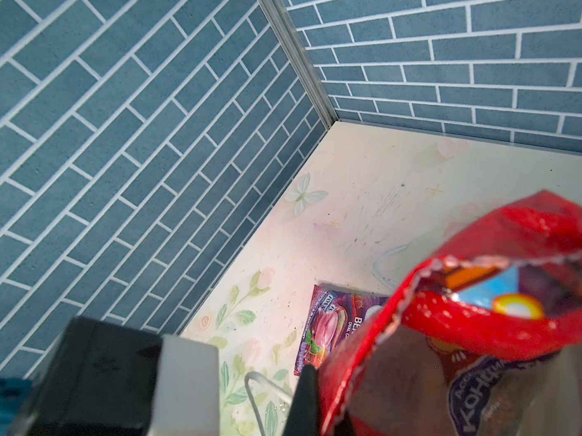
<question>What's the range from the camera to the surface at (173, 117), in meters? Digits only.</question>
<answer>0.530</answer>
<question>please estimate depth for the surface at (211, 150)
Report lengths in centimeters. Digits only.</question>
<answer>59.7</answer>
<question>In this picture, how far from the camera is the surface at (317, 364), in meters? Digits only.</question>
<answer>0.406</answer>
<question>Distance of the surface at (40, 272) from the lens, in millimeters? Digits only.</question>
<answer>490</answer>
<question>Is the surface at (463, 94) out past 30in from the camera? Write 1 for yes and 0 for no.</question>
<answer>0</answer>
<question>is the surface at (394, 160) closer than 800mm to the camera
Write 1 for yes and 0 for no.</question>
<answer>1</answer>
